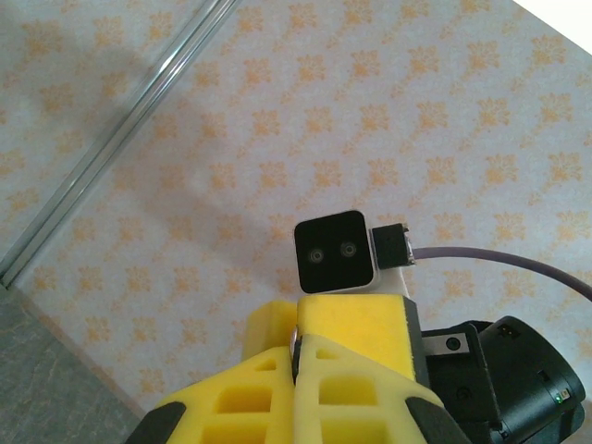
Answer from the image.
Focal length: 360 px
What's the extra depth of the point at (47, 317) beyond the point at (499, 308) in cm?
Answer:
9.3
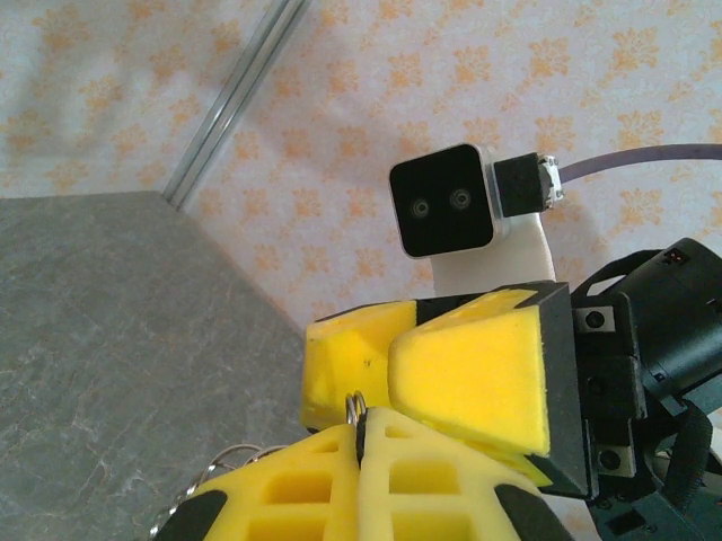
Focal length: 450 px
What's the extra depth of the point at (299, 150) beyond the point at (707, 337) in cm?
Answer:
52.4
